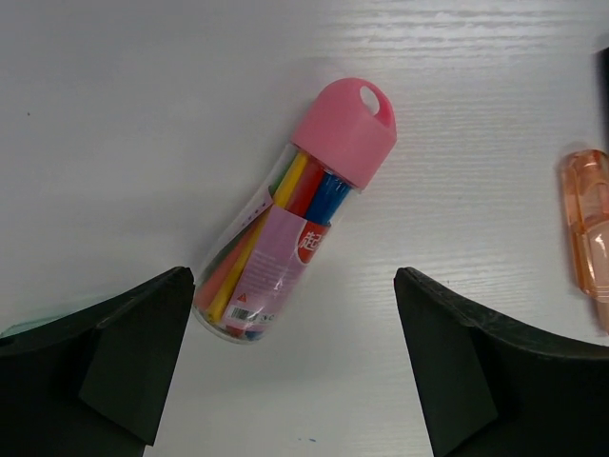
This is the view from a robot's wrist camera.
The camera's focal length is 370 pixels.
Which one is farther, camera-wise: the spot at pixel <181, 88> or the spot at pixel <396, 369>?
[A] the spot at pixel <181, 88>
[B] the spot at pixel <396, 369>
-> B
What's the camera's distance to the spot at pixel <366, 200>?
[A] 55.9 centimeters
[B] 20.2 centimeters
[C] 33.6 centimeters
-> B
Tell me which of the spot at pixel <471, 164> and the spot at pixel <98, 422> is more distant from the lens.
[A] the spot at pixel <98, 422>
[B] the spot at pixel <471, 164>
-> B
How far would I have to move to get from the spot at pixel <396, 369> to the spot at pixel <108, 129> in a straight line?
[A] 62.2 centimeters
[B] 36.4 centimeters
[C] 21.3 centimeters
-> C
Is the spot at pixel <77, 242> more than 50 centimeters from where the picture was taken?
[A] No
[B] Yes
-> A
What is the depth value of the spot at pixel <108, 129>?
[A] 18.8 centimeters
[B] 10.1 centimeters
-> A
